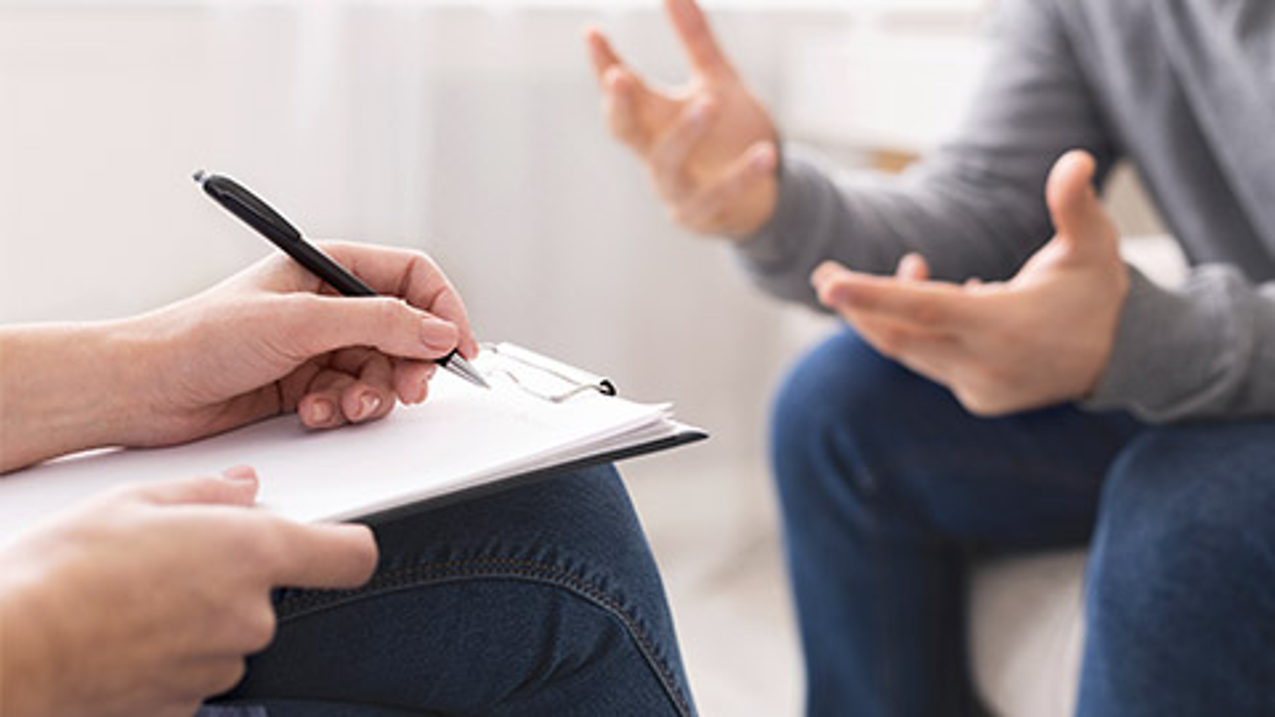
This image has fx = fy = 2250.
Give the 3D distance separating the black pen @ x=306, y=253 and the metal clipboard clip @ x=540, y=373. I get 10.5 centimetres.
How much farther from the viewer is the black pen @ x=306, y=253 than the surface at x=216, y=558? Around 15.5 centimetres, I think.
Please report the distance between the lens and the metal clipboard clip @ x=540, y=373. 88.2 centimetres, roughly.
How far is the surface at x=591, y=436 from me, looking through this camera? Maybe 78.4 centimetres.
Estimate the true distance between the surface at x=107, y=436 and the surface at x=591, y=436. Around 19.2 centimetres, point to point.
